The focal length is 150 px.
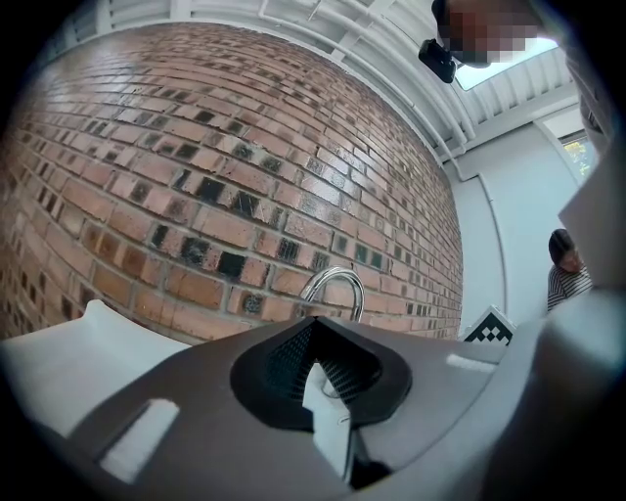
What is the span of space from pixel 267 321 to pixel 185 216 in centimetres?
25.4

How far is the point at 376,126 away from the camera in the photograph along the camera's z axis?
1.922 feet

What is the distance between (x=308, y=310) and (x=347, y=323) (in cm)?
23.1

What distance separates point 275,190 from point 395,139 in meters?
0.82

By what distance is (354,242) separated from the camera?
39.3 cm

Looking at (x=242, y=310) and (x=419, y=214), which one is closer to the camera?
(x=242, y=310)

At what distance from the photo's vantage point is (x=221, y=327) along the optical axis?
22.5 cm

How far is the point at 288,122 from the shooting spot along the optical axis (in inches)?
13.80

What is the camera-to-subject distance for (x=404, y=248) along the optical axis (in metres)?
0.51

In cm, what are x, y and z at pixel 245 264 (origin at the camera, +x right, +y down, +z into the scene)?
(-12.7, 3.1, 26.3)

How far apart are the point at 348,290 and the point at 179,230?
0.39 metres

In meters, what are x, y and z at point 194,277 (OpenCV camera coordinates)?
(-0.210, 0.051, 0.217)

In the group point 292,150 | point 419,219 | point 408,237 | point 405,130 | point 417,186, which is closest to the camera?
point 292,150

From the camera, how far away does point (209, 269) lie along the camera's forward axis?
0.23m

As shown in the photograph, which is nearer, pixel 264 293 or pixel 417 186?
pixel 264 293

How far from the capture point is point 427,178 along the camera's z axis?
0.80 metres

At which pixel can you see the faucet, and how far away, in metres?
(357, 289), 0.275 metres

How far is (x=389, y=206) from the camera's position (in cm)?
49.9
